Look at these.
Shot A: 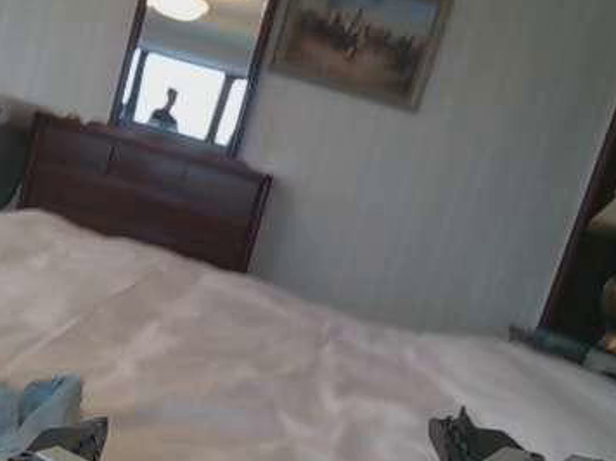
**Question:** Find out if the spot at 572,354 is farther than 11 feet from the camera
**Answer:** Nope.

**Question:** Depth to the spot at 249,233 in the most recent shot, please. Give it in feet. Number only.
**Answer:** 10.5

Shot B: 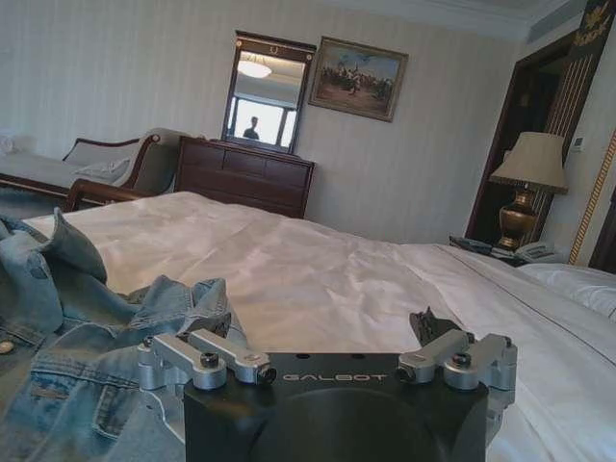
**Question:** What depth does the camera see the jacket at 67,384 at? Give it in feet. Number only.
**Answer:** 1.2

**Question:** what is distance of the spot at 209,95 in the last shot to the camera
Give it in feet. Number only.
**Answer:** 11.7

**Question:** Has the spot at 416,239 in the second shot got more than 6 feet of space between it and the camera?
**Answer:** Yep.

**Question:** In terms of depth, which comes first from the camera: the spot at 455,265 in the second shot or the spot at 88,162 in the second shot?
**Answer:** spot at 455,265 in the second shot

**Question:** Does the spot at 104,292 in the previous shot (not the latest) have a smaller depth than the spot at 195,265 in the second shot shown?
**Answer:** Nope.

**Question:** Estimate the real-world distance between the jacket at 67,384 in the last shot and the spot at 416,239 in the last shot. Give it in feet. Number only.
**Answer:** 11.9

